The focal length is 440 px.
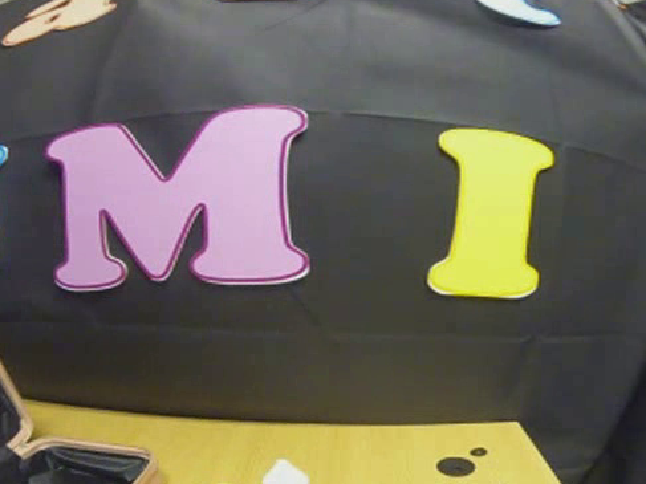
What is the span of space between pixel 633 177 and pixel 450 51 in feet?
1.140

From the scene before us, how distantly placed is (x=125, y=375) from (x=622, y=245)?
2.650 feet

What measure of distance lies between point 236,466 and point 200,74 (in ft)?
2.004

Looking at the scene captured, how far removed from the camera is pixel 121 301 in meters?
0.542

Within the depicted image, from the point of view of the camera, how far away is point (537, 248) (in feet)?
1.755

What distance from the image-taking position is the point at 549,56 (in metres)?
0.530

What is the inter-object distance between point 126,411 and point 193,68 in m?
0.635

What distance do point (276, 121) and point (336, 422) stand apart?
509mm

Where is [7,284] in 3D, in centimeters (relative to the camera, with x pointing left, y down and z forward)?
(49.2, 3.8, 53.0)

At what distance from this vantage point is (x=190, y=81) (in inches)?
20.42

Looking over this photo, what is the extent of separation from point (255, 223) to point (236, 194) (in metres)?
0.048

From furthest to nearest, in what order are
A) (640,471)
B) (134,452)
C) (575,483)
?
1. (575,483)
2. (640,471)
3. (134,452)

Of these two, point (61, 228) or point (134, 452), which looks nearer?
point (134, 452)

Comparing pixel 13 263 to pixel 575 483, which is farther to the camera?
pixel 575 483

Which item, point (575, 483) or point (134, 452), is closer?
point (134, 452)

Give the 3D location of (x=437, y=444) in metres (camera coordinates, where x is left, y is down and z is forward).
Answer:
(-0.175, 0.337, 0.549)

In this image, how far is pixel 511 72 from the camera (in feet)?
1.729

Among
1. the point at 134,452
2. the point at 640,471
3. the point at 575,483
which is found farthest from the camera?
the point at 575,483

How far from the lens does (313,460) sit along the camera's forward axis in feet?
1.689

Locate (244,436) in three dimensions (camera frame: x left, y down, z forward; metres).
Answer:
(0.125, 0.337, 0.582)

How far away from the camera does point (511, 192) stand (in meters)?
0.527

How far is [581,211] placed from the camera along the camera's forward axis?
53.2cm

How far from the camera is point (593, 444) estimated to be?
57.8 cm
